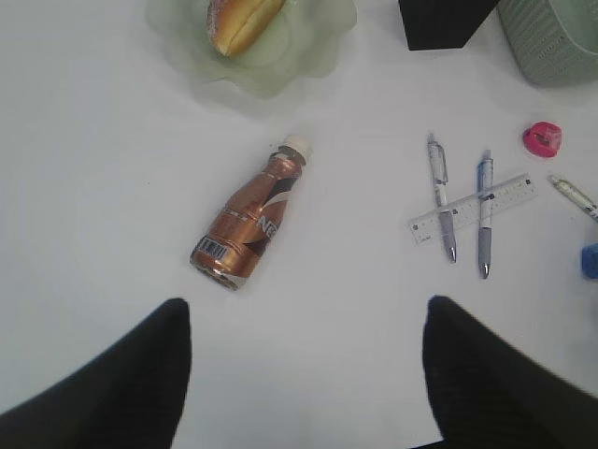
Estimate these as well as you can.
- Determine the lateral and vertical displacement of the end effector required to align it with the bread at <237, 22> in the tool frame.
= left by 6.9 cm and up by 8.1 cm
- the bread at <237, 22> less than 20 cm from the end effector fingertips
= no
